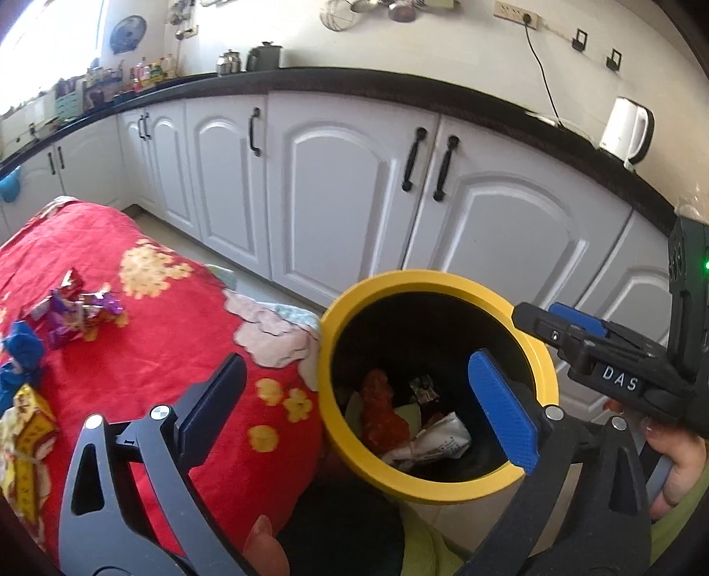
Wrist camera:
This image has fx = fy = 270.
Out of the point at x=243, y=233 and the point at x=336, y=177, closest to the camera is the point at x=336, y=177.
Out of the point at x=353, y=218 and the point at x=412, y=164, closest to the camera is the point at x=412, y=164.
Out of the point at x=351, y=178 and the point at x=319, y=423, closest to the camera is the point at x=319, y=423.
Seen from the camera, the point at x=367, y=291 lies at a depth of 317 mm.
